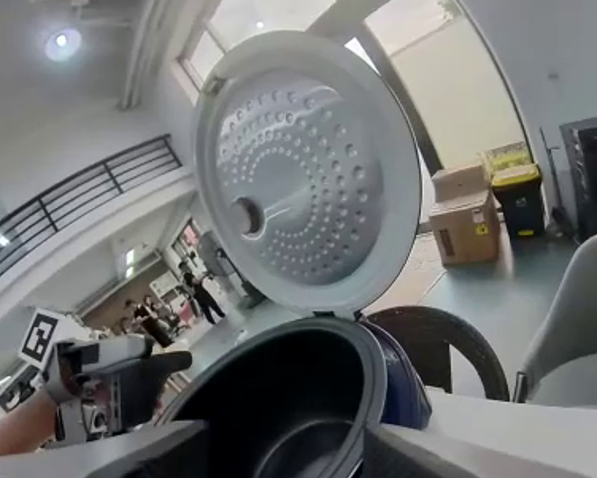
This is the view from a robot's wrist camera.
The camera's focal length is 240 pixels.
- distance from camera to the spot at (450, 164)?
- It's roughly 262.1 centimeters from the lens.
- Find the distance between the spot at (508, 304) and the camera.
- That's 130.6 centimeters.
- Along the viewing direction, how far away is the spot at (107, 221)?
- Roughly 389.5 centimeters.
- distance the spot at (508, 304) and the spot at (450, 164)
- ~185.2 centimeters
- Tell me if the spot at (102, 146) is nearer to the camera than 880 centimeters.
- yep
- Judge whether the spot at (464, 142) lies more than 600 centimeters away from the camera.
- nope
